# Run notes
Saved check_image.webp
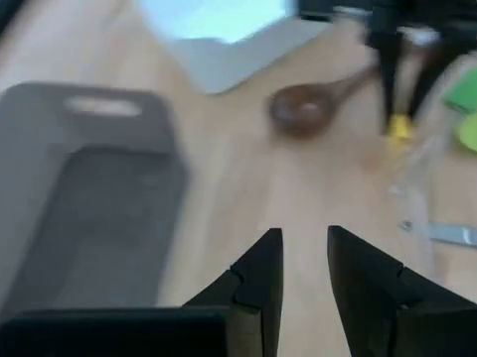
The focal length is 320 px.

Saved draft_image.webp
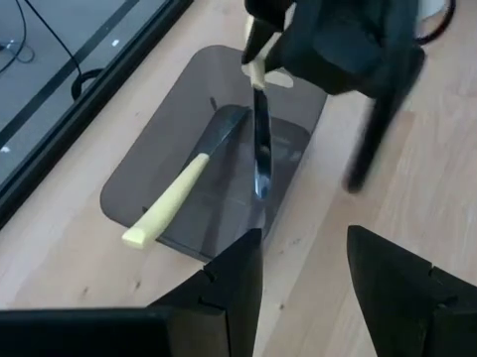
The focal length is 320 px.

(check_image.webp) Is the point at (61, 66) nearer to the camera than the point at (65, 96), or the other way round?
point at (65, 96)
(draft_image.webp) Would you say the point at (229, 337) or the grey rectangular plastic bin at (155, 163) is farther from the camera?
grey rectangular plastic bin at (155, 163)
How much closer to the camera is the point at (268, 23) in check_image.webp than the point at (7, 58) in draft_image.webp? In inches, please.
58.1
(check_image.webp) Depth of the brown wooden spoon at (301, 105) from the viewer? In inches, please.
11.8
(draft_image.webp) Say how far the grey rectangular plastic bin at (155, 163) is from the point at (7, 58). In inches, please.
74.3
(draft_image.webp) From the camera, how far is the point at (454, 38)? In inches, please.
15.3
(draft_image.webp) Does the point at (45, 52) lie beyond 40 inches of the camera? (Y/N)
Y.
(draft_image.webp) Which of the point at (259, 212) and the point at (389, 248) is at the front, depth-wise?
point at (389, 248)
